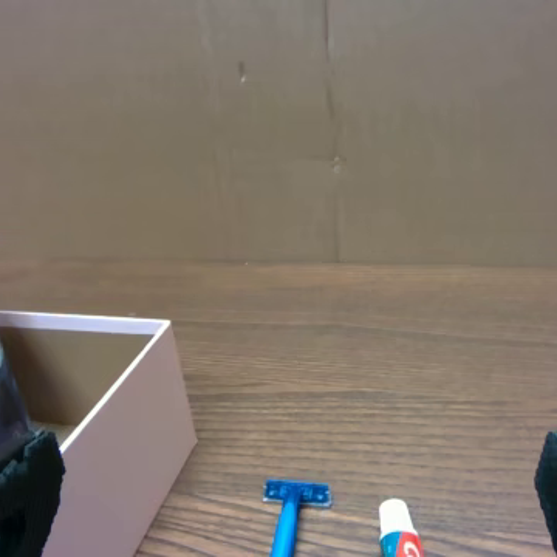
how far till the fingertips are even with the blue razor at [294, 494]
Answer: 15.3cm more.
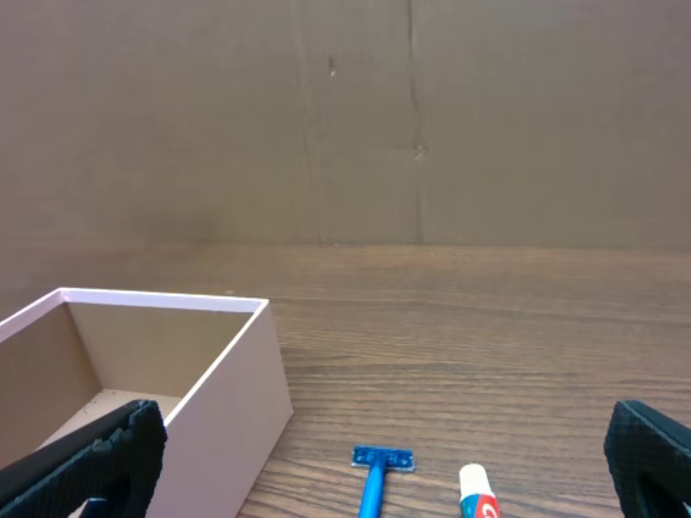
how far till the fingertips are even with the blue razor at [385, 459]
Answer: 15.5cm more.
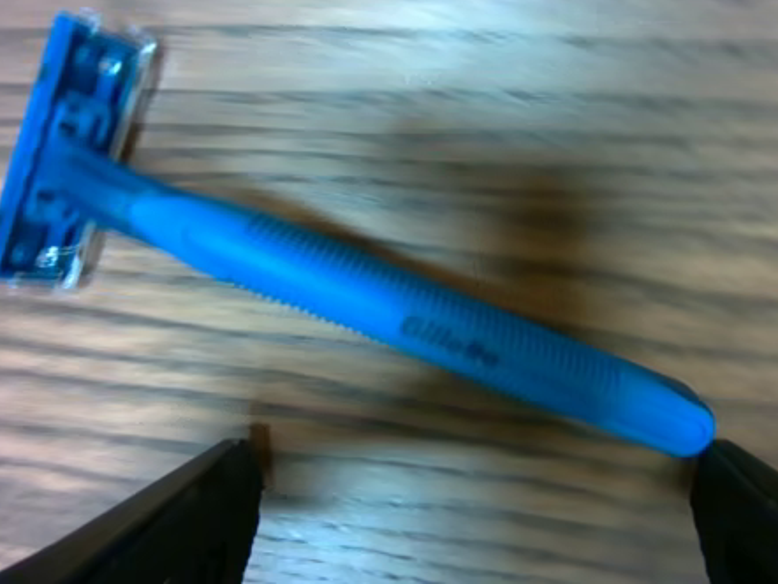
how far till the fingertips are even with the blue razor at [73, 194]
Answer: 1.2cm more.
